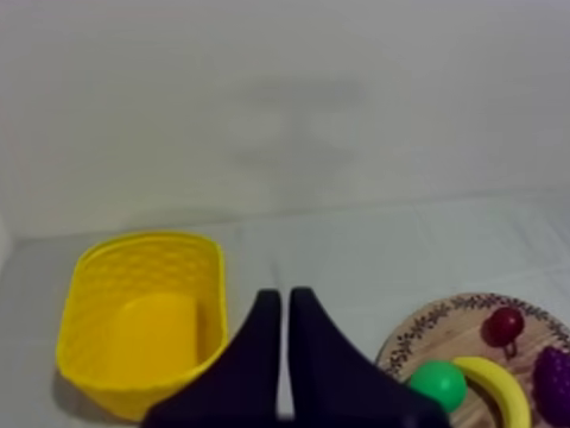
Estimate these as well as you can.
Need to know if the point at (19,115) is further from the camera than the point at (461,172). Write 1 for yes and 0 for no.
0
Find the depth of the point at (346,155).
Roughly 73.1 cm.
Given the point at (78,329) and the point at (413,256), return the one closer to the camera.
The closer one is the point at (78,329).
The point at (346,155) to the point at (403,156), how far?
Looks like 10.0 cm.
Quick check: how far is the point at (78,329) from the point at (392,272)?
That's roughly 45.2 cm.
Depth reading at the point at (392,272)?
Roughly 68.2 cm.
